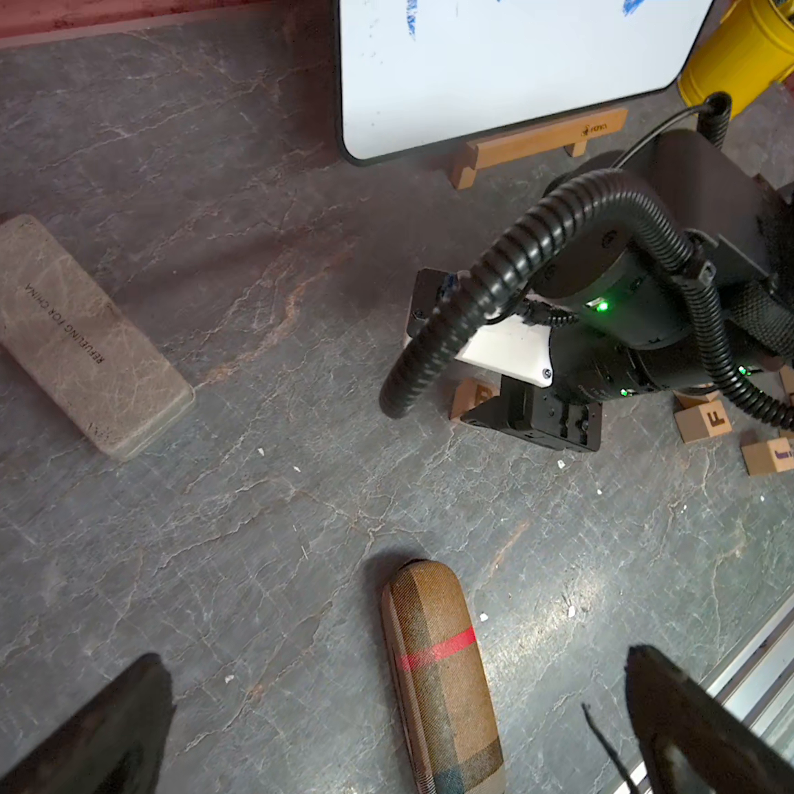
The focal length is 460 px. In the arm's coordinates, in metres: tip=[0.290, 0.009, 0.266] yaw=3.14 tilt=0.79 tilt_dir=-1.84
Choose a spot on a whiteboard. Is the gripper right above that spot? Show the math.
Whiteboard: at (451, 70)
Where the gripper would land: (308, 588)
Offset right in the image: about 0.085 m
Offset up in the image: about 0.360 m
Image right, in the arm's axes = (cos(yaw), sin(yaw)) = (cos(3.14), sin(3.14)) = (-1.000, 0.002)
Image up, in the arm's axes = (-sin(yaw), cos(yaw)) = (-0.002, -1.000)
Move = offset right * image right + offset up * image up = 0.085 * (-1.000, 0.002) + 0.360 * (-0.002, -1.000) = (-0.086, -0.360) m
New position = tip + move = (0.290, 0.009) + (-0.086, -0.360) = (0.204, -0.351) m
Distance to move = sqrt((-0.086)^2 + (-0.360)^2) = 0.370 m
Lined up (within 0.02 m)? 0.370 >= 0.02, so no
